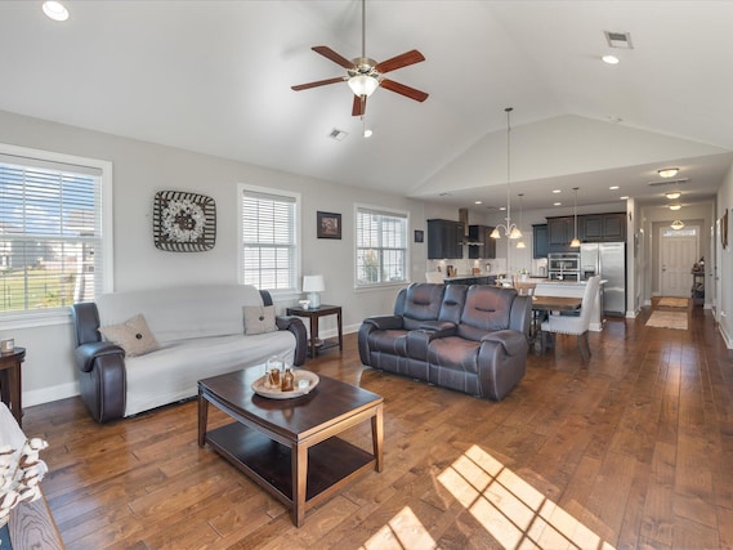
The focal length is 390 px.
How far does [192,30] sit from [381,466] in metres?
3.77

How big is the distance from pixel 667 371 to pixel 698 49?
11.0 feet

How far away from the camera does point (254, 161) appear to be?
538 centimetres

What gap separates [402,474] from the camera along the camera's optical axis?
237 cm

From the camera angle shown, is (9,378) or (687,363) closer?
(9,378)

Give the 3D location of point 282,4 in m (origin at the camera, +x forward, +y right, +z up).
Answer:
(3.36, -0.71, 2.33)

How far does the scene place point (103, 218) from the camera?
414cm

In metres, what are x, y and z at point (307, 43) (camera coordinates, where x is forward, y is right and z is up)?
(3.81, -0.57, 2.27)

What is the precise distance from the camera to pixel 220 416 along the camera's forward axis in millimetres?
3356

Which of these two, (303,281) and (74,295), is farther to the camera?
(303,281)

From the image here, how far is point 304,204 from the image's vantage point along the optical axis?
20.1 ft

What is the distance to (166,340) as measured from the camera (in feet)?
13.6

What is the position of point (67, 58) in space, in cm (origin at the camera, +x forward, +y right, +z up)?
(328, -245, 178)

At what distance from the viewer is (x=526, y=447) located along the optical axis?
8.73 feet

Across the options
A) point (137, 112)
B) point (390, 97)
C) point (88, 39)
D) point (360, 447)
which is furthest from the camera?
point (390, 97)

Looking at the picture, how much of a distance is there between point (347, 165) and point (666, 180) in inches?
211

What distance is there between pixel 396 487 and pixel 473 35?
13.3ft

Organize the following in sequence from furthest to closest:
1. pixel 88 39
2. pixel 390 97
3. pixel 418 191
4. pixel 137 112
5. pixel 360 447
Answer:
pixel 418 191 → pixel 390 97 → pixel 137 112 → pixel 88 39 → pixel 360 447

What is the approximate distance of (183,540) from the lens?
6.16 feet

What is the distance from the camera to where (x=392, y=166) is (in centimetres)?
667

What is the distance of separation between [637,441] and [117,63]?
203 inches

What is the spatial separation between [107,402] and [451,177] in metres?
6.18

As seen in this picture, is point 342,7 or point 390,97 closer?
point 342,7
